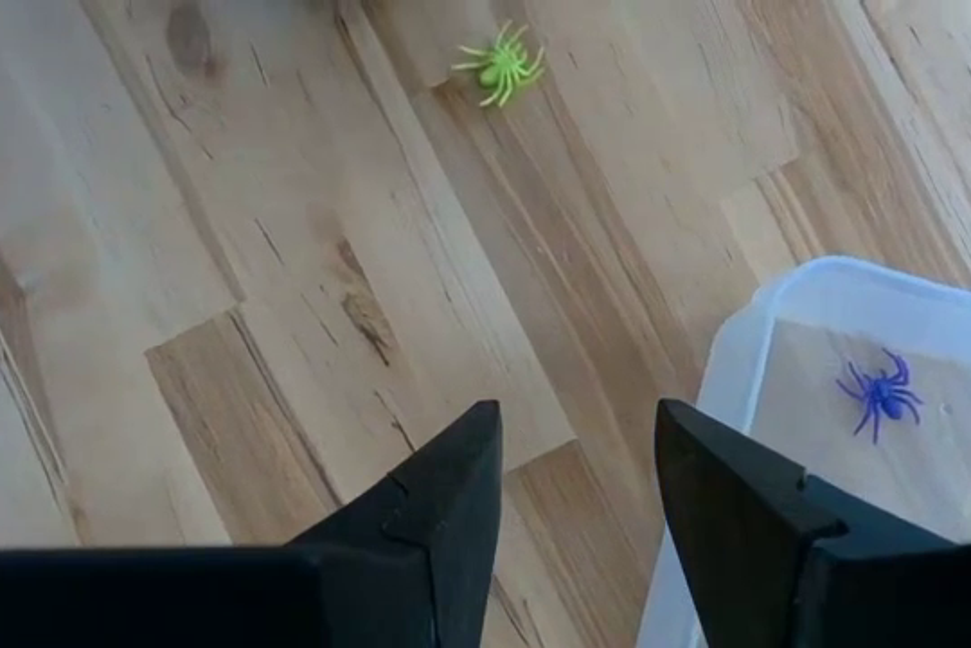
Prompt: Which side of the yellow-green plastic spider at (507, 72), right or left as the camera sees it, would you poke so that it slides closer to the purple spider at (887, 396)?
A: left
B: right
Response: A

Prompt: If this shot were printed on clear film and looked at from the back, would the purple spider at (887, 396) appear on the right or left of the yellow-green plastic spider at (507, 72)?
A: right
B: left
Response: B

